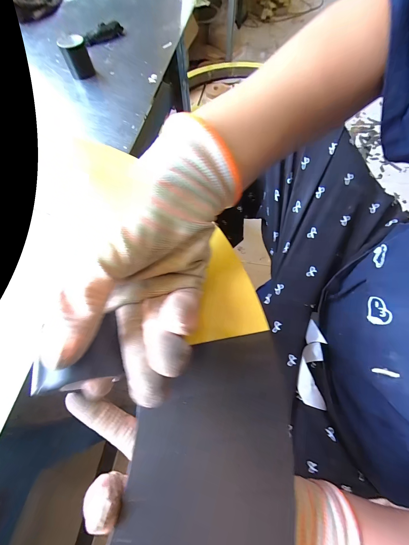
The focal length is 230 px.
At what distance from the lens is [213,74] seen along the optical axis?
147.3 cm

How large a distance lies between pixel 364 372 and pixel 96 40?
666mm

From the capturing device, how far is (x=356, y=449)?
278 mm

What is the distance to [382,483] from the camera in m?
0.271

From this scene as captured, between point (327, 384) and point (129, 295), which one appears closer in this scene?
point (129, 295)

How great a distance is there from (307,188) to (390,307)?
202mm

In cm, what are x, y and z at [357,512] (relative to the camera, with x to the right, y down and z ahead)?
(10.4, 16.4, 15.9)

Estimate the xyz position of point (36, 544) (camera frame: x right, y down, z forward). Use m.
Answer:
(-0.495, 0.802, 0.687)

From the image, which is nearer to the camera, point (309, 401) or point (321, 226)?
point (309, 401)

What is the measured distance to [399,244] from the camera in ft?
0.744

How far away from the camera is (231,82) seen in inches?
60.31

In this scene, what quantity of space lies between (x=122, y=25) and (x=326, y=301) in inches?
24.22

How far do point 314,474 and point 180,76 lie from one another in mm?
944

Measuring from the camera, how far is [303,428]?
31.0 cm

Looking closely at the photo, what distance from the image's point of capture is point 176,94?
73.6cm

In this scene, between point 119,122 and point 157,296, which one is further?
point 119,122

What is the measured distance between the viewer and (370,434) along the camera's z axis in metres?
0.264

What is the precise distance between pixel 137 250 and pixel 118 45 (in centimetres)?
50.9

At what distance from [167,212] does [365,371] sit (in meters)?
0.261

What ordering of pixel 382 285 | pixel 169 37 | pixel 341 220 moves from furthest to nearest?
pixel 169 37, pixel 341 220, pixel 382 285

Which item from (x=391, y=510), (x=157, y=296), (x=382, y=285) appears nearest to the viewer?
(x=157, y=296)

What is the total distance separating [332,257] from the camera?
34.7 cm

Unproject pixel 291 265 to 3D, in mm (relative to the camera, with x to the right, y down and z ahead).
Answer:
(133, -11, 355)
